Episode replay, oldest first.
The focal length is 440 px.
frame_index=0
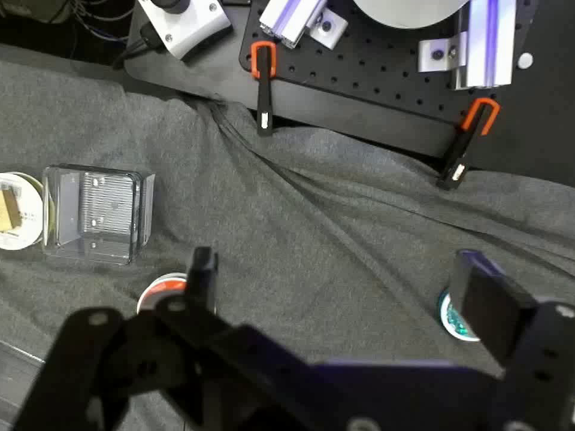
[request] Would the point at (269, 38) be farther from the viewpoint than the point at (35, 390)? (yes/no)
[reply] yes
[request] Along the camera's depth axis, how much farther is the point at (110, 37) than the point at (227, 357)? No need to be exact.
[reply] 111 centimeters
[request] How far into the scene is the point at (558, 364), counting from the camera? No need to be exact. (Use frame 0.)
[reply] 9 centimeters
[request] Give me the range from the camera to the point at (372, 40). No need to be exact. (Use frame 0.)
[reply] 51 centimeters
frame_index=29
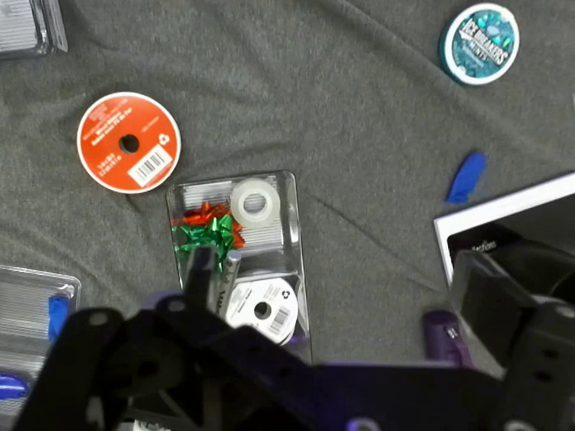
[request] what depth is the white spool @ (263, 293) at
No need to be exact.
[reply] 49 centimeters
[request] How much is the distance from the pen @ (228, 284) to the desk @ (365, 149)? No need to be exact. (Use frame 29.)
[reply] 21 centimeters
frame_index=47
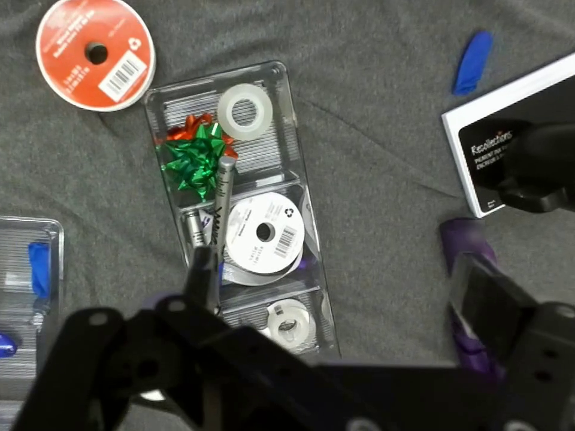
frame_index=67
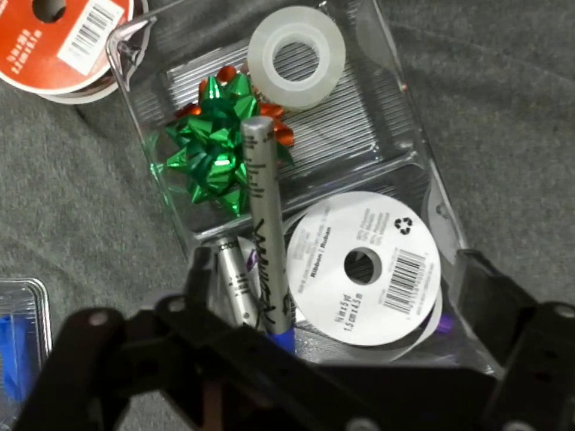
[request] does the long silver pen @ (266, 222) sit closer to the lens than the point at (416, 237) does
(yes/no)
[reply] yes
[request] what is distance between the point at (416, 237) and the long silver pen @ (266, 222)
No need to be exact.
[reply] 9 centimeters
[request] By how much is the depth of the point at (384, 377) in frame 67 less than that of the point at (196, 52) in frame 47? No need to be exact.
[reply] 32 centimeters
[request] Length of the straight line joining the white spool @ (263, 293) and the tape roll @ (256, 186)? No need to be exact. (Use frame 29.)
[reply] 12 centimeters
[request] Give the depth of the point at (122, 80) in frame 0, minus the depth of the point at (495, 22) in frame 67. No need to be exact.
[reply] 29 centimeters
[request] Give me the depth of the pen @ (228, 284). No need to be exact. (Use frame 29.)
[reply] 44 centimeters
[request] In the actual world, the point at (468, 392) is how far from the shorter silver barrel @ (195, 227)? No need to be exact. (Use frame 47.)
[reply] 38 centimeters
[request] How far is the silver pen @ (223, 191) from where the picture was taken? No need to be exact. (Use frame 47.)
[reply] 39 centimeters
